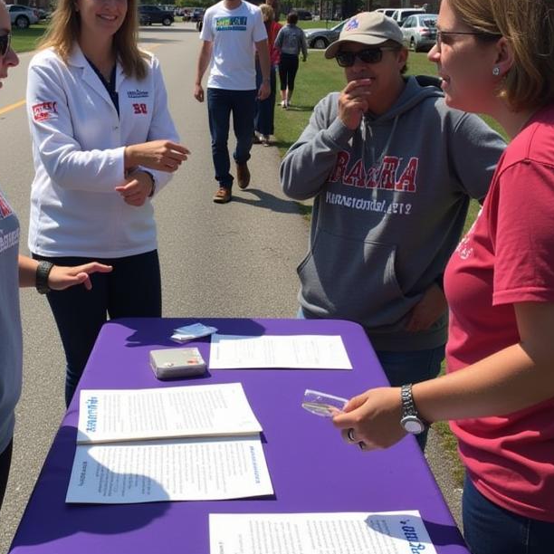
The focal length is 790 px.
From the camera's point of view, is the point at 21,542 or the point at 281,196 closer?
the point at 21,542

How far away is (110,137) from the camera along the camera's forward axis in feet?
9.89

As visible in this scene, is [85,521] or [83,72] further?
[83,72]

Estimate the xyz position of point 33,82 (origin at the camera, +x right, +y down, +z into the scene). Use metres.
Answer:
(-0.93, -0.74, 2.93)

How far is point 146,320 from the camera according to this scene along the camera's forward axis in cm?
272

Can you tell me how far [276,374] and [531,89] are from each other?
1.11m

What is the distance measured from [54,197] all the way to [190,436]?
1.45m

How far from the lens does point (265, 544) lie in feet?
5.09

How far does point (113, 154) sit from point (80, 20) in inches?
25.4

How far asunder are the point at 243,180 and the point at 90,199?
5.93 metres

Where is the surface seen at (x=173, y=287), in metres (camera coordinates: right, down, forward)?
(-0.75, 0.07, 5.68)

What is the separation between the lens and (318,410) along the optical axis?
2.07 meters

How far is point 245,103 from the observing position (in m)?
8.29

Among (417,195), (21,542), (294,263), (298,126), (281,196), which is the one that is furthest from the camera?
(298,126)

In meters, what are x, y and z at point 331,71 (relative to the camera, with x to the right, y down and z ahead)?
(1.65, -6.22, 23.89)

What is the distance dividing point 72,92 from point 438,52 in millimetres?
1609

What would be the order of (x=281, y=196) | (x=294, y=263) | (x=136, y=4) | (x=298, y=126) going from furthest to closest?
1. (x=298, y=126)
2. (x=281, y=196)
3. (x=294, y=263)
4. (x=136, y=4)

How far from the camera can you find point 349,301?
2813 mm

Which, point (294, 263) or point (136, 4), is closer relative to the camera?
point (136, 4)

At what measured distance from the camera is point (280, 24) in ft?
45.1

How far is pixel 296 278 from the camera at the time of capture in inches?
236

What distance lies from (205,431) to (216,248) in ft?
16.0

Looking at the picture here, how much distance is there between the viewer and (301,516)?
1.65 meters
